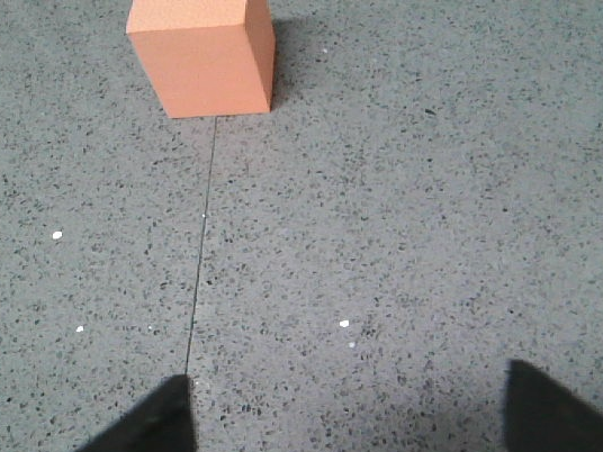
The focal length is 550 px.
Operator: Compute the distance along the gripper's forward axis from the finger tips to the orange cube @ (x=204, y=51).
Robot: Close to 8.1 inches.
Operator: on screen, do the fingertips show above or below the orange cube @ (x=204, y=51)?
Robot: In the shot, the fingertips are below the orange cube @ (x=204, y=51).
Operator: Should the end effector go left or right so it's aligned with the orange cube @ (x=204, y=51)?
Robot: For the orange cube @ (x=204, y=51), it's left.
